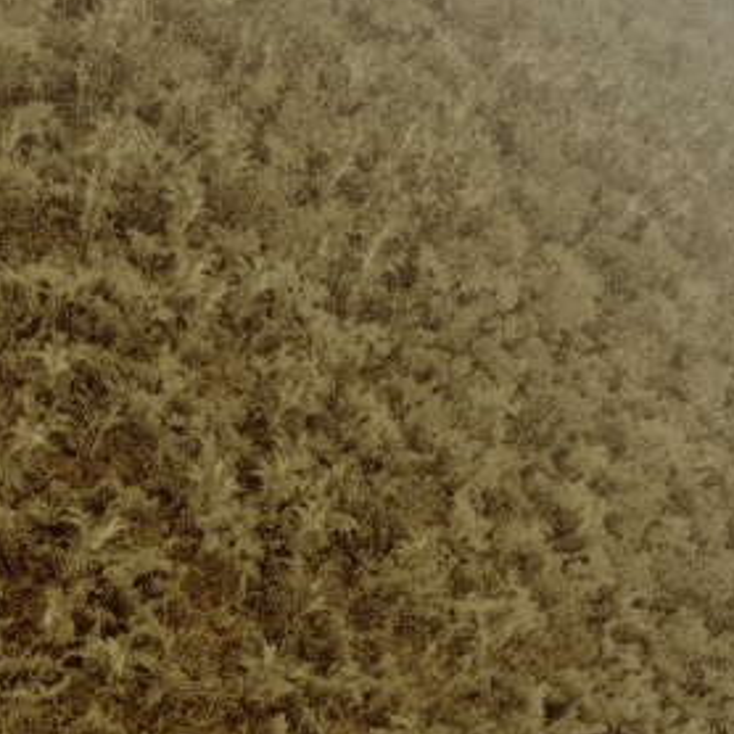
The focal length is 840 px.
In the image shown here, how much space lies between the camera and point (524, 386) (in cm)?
832

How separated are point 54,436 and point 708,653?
5.27 metres

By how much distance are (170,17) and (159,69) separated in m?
0.86

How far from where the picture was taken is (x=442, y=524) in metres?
6.92

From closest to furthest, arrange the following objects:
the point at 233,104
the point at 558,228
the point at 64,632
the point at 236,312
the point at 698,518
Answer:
the point at 64,632 → the point at 236,312 → the point at 698,518 → the point at 233,104 → the point at 558,228

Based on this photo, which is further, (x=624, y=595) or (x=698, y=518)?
(x=698, y=518)

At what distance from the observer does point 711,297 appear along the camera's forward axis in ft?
32.2

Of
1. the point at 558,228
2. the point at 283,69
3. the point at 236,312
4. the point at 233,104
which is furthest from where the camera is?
the point at 558,228

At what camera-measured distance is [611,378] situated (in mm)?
8631

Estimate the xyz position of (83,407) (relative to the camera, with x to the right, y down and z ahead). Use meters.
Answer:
(-2.02, 0.32, 6.19)

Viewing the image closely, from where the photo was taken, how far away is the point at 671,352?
9.51 m

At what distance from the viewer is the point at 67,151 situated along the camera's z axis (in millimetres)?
7299

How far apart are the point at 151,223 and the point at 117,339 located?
1640 millimetres

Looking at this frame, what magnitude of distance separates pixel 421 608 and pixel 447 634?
343mm

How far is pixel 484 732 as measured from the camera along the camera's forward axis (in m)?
5.28

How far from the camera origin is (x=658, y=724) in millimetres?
6266

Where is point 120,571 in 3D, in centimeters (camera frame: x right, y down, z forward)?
(-151, 128, 520)

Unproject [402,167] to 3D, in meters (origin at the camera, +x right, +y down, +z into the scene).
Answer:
(0.41, -2.09, 9.29)

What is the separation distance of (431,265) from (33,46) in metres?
3.81

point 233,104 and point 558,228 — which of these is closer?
point 233,104

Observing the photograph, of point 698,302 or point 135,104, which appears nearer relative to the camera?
point 135,104

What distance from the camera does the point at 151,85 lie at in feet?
27.0

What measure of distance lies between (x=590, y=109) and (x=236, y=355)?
6575 millimetres
